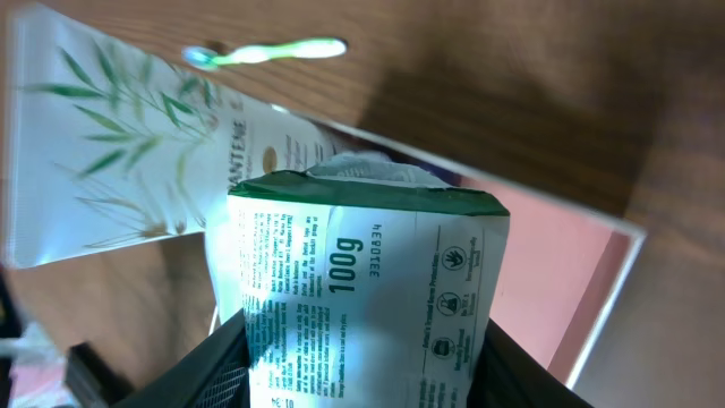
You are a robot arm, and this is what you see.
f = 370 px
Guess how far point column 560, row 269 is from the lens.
0.219 m

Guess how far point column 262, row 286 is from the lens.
0.074 m

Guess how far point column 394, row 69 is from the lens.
0.275 m

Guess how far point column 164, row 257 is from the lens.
0.433 m

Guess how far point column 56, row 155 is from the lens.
0.111 m

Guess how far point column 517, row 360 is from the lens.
0.067 m

